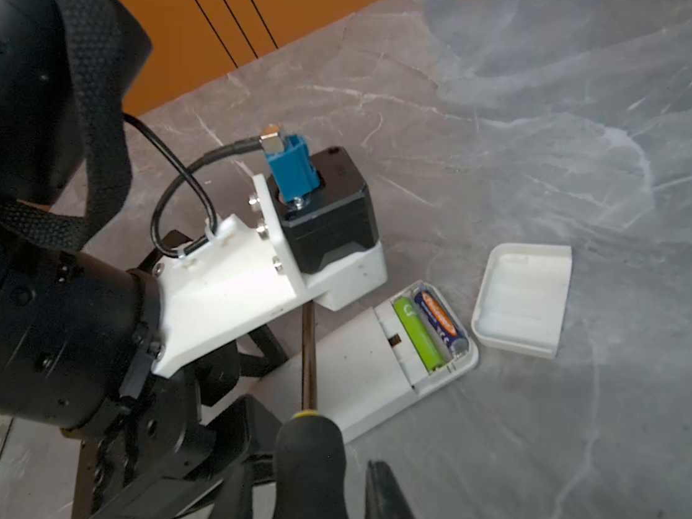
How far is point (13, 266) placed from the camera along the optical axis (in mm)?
121

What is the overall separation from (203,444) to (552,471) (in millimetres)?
139

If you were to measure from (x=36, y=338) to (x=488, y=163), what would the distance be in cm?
26.6

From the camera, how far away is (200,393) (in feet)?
0.475

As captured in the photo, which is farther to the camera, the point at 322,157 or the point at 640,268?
the point at 640,268

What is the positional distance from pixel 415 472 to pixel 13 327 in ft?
0.559

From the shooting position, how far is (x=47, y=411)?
129mm

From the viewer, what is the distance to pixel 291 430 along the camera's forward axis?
96mm

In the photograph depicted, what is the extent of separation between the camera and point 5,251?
0.121 m

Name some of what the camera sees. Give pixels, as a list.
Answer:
- screwdriver [309, 440]

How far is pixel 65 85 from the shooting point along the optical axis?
4.17 inches

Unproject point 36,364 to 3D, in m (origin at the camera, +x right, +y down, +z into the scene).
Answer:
(-0.096, 0.030, 0.122)

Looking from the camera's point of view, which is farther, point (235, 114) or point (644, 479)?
point (235, 114)

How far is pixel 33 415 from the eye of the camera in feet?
0.422

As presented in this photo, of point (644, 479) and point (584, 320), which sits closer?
point (644, 479)

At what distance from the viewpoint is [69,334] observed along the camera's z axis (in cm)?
12.8

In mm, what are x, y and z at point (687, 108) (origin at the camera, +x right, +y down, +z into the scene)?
(188, -79, 248)

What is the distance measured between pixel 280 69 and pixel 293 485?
21.13 inches
